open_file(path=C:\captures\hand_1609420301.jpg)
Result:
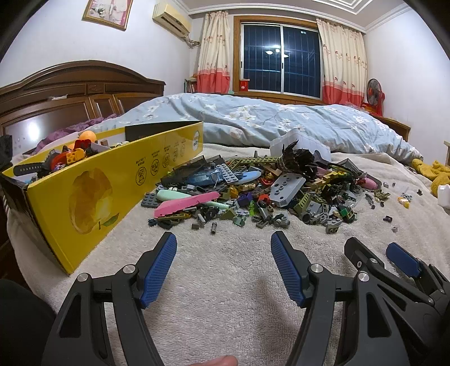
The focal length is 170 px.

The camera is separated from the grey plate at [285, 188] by 22.7 cm.
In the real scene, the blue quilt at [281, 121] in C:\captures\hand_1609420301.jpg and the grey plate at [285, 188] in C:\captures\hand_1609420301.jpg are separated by 49.2 cm, point to point.
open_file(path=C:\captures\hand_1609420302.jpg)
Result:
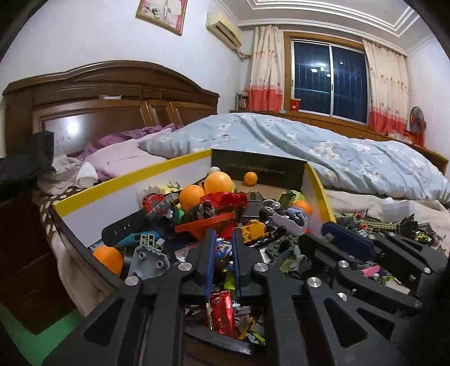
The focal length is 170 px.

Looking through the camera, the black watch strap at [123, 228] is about 14.5 cm away.
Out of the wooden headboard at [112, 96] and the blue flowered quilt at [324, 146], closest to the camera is the blue flowered quilt.
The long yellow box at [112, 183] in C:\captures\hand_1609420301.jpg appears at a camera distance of 16.8 cm.
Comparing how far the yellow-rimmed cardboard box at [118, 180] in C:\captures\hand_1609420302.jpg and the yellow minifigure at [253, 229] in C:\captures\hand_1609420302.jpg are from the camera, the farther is the yellow-rimmed cardboard box.
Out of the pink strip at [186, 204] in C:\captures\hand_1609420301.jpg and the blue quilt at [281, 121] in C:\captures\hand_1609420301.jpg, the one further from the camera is the blue quilt.
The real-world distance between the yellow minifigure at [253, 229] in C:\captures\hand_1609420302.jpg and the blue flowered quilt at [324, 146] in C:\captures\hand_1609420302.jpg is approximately 66.0 cm.
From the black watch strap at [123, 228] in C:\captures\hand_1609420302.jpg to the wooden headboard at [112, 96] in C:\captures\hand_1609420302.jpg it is 103.1 cm.
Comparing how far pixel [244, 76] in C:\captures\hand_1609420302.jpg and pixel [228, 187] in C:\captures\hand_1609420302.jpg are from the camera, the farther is pixel [244, 76] in C:\captures\hand_1609420302.jpg.
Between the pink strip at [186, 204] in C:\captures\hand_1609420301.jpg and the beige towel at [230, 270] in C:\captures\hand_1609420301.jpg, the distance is 9.7 cm.
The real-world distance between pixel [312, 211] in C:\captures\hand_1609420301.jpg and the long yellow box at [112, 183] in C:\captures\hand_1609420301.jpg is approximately 24.8 cm.
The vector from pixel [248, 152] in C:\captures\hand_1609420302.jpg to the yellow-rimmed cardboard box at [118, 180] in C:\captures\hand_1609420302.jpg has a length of 38.4 cm.
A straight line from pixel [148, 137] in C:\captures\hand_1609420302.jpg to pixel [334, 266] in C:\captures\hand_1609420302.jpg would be 94.9 cm long.
